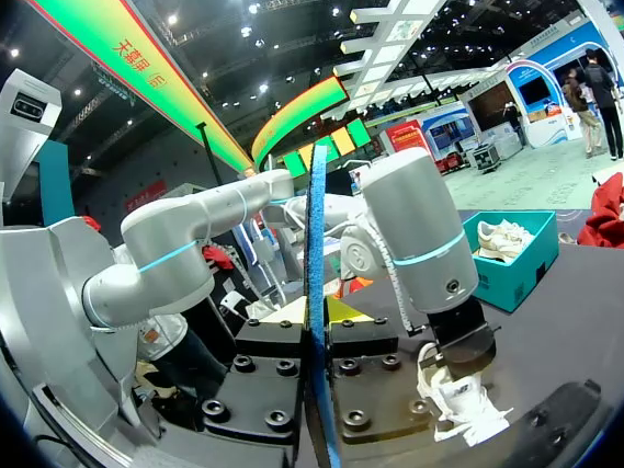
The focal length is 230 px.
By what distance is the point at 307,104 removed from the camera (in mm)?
6961

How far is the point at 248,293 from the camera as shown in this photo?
2590 millimetres

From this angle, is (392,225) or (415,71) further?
(415,71)

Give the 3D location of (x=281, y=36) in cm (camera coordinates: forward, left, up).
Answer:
(452.5, 86.9, 524.7)

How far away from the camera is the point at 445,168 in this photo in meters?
6.770

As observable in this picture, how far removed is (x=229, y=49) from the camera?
4.362 m

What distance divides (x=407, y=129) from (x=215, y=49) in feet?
22.043

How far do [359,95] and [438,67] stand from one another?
377.2 centimetres

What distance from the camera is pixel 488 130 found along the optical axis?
16.781 ft

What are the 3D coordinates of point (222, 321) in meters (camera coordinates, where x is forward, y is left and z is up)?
(1.896, 0.811, -0.808)

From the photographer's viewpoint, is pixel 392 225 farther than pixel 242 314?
No

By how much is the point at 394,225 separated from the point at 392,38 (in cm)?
826.3

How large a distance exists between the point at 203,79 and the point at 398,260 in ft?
23.403

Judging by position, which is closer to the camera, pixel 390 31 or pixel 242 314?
pixel 242 314

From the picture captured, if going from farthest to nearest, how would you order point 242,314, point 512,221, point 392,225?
point 242,314 > point 512,221 > point 392,225

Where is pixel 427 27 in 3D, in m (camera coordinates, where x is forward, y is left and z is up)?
(4.623, -3.814, 6.683)

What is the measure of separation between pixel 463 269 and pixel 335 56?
8.096 meters

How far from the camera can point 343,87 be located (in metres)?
6.620

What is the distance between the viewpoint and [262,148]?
7813mm

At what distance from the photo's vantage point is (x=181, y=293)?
0.319 m

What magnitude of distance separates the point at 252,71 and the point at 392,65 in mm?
4896

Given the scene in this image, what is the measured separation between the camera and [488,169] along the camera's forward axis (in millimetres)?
4363

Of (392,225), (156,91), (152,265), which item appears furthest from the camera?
(156,91)
